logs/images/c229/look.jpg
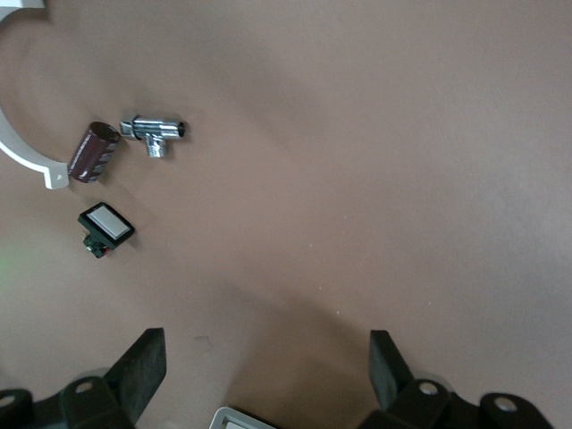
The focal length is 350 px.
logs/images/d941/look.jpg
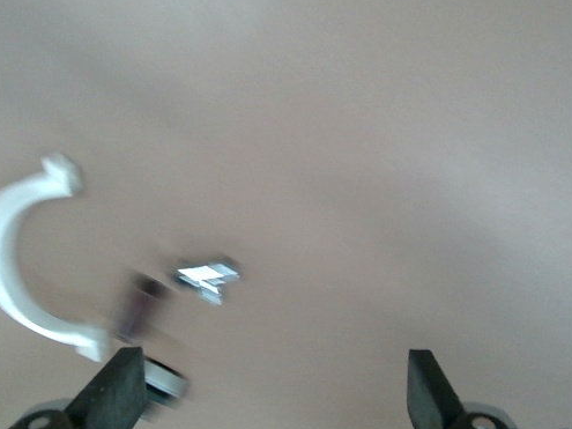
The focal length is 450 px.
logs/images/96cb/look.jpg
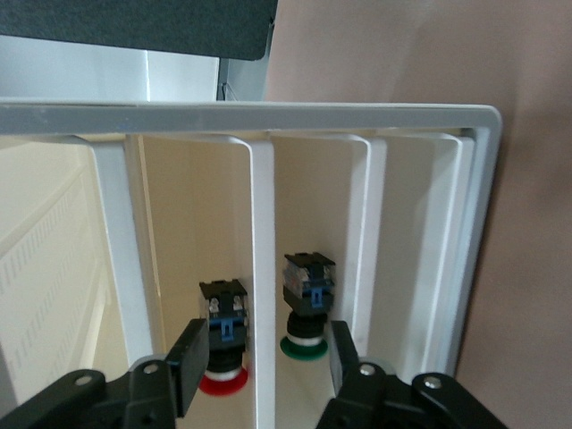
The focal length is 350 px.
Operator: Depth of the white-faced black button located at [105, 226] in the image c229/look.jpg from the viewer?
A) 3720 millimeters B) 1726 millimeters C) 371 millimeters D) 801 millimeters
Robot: C
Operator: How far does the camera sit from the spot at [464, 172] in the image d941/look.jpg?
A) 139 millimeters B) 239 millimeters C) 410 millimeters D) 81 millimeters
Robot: C
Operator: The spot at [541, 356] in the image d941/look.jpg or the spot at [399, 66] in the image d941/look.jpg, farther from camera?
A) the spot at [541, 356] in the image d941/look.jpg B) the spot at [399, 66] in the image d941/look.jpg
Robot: A
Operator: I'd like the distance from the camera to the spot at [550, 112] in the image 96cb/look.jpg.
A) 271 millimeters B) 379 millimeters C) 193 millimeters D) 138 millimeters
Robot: C
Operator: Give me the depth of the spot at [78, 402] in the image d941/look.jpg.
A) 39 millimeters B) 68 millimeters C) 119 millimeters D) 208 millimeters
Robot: C
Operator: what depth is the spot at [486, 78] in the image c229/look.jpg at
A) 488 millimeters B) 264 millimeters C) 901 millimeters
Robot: B
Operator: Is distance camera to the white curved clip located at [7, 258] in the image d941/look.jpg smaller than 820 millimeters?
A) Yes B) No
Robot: A
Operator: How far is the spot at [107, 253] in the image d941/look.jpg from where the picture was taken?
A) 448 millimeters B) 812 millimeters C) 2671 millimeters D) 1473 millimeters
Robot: A
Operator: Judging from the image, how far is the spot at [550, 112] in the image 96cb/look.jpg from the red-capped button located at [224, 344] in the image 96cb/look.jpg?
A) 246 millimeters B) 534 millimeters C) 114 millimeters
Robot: A
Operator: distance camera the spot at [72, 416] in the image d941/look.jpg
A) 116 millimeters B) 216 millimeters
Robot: A
